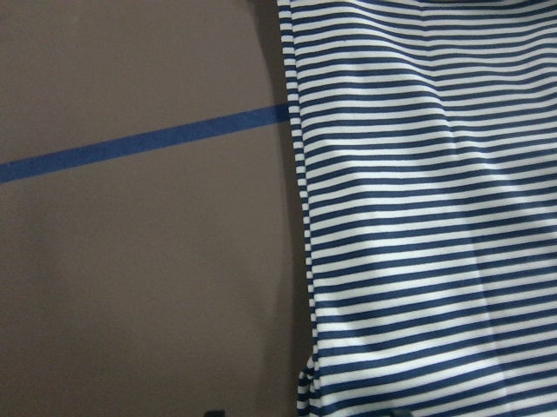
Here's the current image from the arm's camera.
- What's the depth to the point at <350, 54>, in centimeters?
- 20.7 centimeters.
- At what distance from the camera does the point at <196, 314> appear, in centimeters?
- 18.0 centimeters.
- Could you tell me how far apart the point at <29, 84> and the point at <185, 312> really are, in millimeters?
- 145 millimeters.
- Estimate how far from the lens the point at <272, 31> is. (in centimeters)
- 22.1 centimeters.
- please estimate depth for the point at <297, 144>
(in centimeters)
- 20.0 centimeters.
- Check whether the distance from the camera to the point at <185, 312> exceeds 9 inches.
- No.
